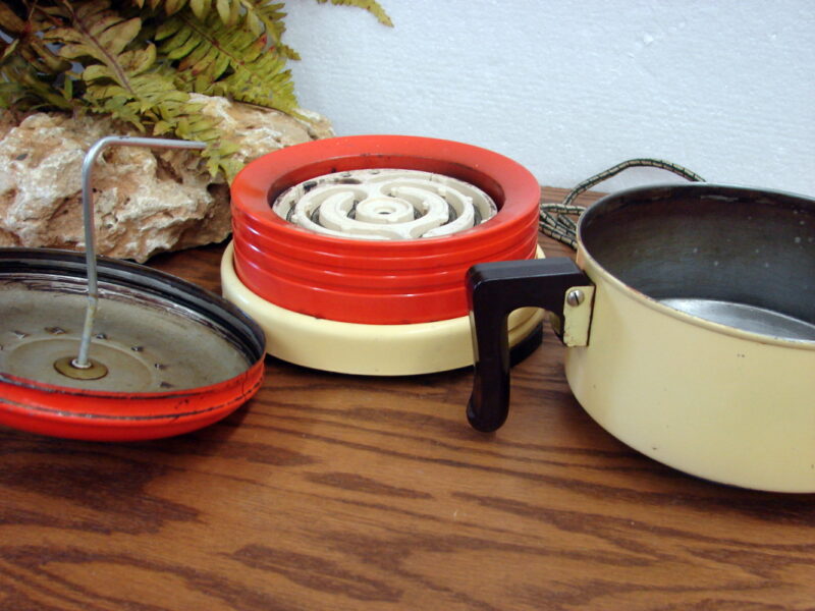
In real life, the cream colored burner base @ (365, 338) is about 15 centimeters long.
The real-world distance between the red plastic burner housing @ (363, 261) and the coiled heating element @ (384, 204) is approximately 7 centimeters.
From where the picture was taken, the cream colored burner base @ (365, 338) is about 56 centimeters away.
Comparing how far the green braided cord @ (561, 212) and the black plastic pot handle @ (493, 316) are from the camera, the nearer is the black plastic pot handle.
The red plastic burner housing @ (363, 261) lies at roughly 55 centimeters from the camera.
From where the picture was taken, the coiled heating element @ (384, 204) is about 61 centimeters away.
